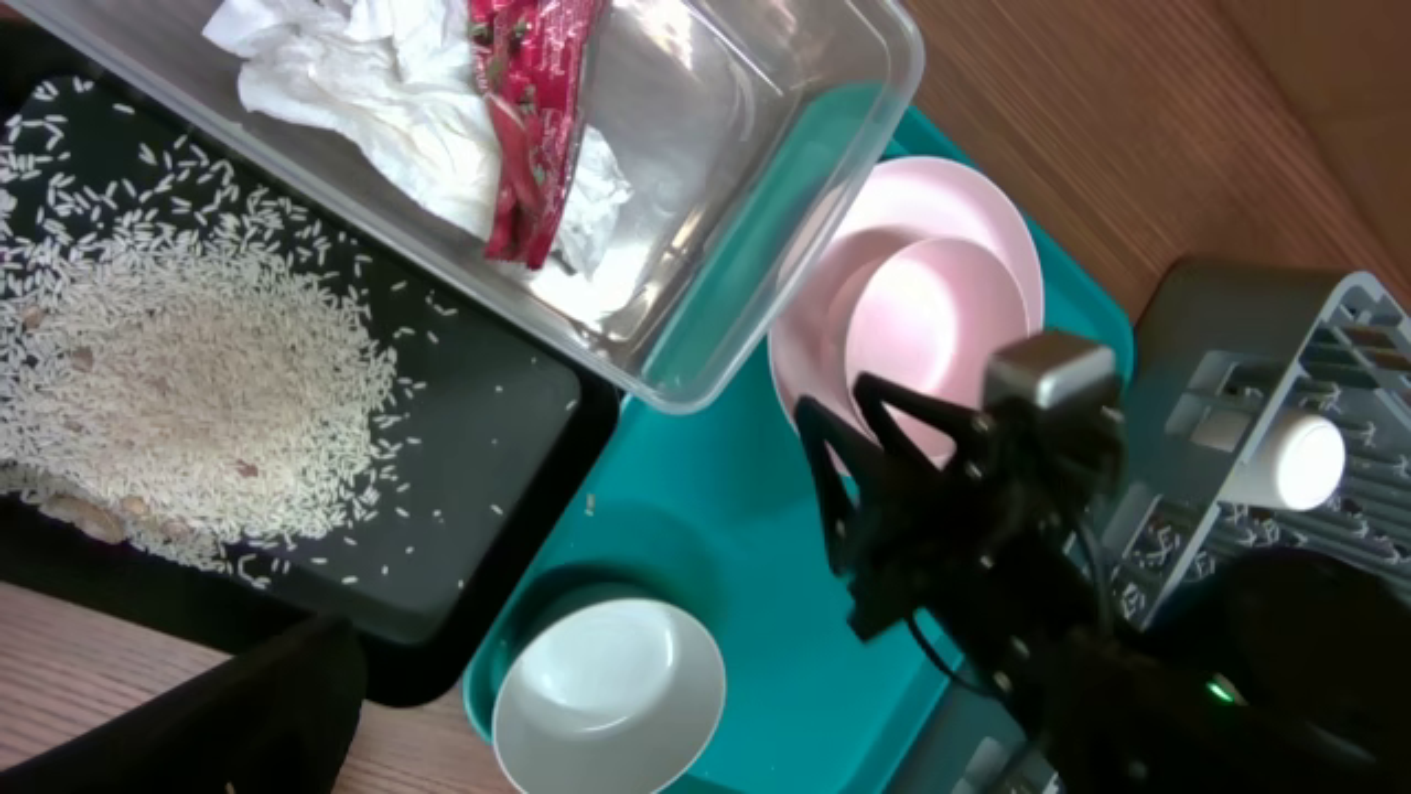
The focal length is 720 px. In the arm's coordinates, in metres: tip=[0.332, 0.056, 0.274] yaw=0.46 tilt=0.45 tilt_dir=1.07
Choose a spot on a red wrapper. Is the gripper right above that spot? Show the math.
Red wrapper: at (532, 34)
Spot straight below the gripper: (497, 357)
Error right in the image ≈ 0.016 m
Error up in the image ≈ 0.137 m
Image right, in the arm's axes = (cos(yaw), sin(yaw)) = (cos(0.46), sin(0.46)) = (0.896, 0.444)
Image up, in the arm's axes = (-sin(yaw), cos(yaw)) = (-0.444, 0.896)
Move = error right × image right + error up × image up = 0.016 × (0.896, 0.444) + 0.137 × (-0.444, 0.896) = (-0.046, 0.130) m
Goal = tip + move = (0.332, 0.056) + (-0.046, 0.130) = (0.286, 0.186) m
Length of the move = √((-0.046)² + 0.130²) = 0.138 m
Lined up (within 0.02 m)? 0.138 ≥ 0.02, so no
